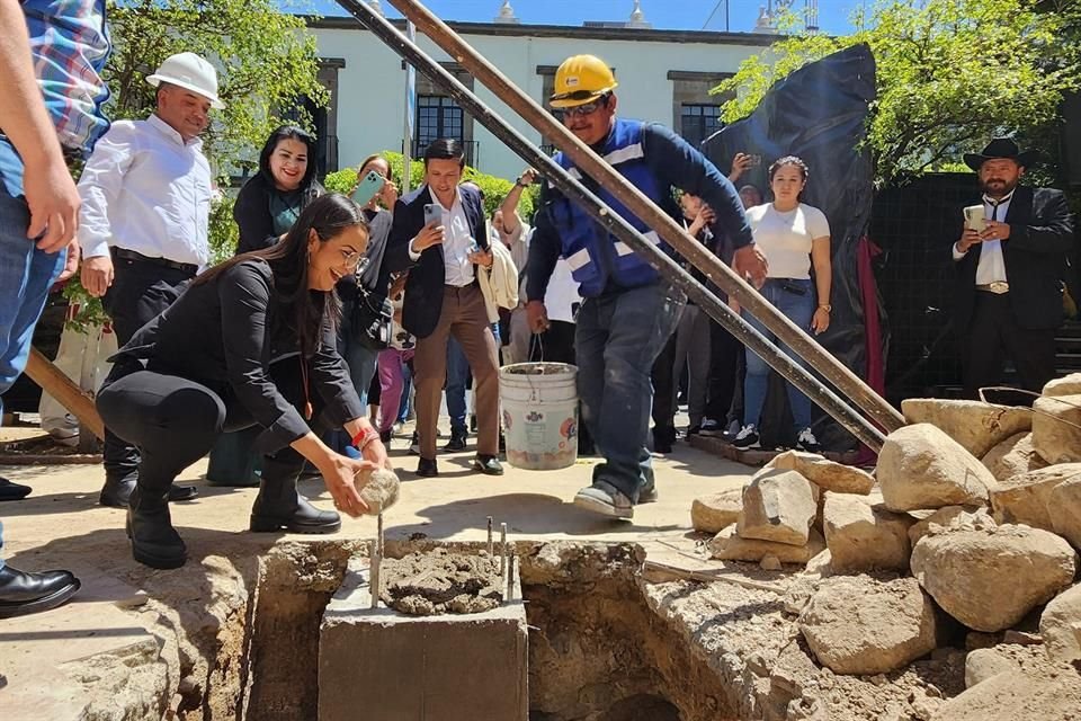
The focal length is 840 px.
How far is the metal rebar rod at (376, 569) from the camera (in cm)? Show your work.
Edges: (377, 539), (373, 608)
True span: about 20.7 cm
Span in pixels = sqrt((377 - 373)^2 + (608 - 539)^2) = 69 px
Distance from the camera = focal length * true span / span in pixels = 840 * 20.7 / 69 = 252.0 cm
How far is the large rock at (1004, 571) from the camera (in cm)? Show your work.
Edges: (915, 577), (1077, 555)
True span: about 36.5 cm
Span in pixels = sqrt((1077 - 915)^2 + (577 - 555)^2) = 163 px
Distance from the camera = focal length * true span / span in pixels = 840 * 36.5 / 163 = 188.1 cm
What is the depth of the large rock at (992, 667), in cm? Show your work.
Edges: (964, 682), (1014, 660)
True span: about 11.3 cm
Span in pixels = sqrt((1014 - 964)^2 + (682 - 660)^2) = 55 px
Distance from the camera = focal length * true span / span in pixels = 840 * 11.3 / 55 = 172.6 cm
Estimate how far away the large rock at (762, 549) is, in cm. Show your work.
Edges: (708, 541), (824, 547)
True span: about 37.4 cm
Span in pixels = sqrt((824 - 708)^2 + (547 - 541)^2) = 116 px
Distance from the camera = focal length * true span / span in pixels = 840 * 37.4 / 116 = 270.8 cm
